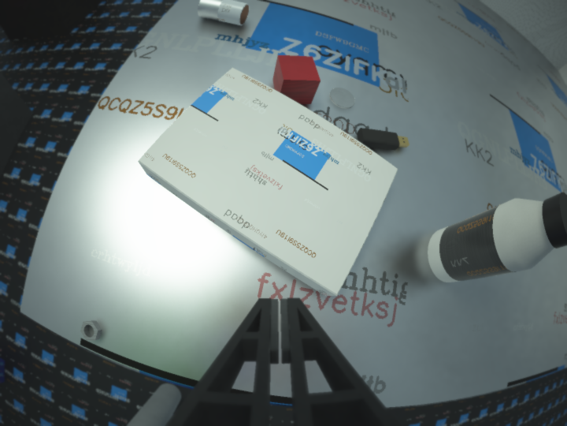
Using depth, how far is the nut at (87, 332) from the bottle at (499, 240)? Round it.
about 27 cm

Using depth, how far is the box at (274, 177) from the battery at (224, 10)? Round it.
about 20 cm

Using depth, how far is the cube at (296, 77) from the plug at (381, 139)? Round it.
about 9 cm

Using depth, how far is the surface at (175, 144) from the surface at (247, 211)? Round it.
about 7 cm

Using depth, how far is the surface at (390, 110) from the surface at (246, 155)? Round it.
about 16 cm

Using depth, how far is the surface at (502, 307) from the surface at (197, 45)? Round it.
about 40 cm

